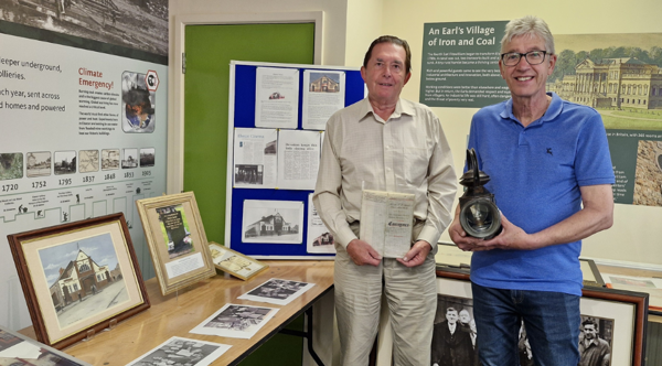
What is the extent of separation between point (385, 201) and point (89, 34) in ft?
4.72

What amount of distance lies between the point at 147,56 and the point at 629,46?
2.80m

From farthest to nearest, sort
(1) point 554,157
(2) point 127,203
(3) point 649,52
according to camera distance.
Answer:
(3) point 649,52 → (2) point 127,203 → (1) point 554,157

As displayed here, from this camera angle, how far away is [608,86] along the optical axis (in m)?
3.04

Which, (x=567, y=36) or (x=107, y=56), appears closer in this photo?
(x=107, y=56)

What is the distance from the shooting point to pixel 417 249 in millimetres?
1949

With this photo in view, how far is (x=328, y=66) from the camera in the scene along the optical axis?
2.50 metres

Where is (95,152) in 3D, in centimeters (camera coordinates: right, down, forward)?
(-105, -14, 218)

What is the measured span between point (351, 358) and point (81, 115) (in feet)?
5.02

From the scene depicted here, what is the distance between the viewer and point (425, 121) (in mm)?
2051

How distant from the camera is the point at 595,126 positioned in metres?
1.51

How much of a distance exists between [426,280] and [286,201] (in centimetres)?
88

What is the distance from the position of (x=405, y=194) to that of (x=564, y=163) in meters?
0.61

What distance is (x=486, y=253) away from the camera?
5.54 ft

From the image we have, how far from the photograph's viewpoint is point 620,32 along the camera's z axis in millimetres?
2996

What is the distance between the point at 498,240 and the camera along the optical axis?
5.06 ft

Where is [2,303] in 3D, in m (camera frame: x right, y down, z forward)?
(-1.20, 0.44, 1.79)

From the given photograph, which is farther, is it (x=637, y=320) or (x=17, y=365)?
(x=637, y=320)

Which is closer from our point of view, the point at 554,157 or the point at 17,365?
the point at 17,365

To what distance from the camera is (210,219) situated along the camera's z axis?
107 inches

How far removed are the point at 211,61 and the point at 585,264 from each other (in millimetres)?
2336

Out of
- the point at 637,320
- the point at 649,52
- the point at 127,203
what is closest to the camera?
the point at 637,320

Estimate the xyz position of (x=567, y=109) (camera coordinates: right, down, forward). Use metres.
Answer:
(0.75, -0.23, 1.56)
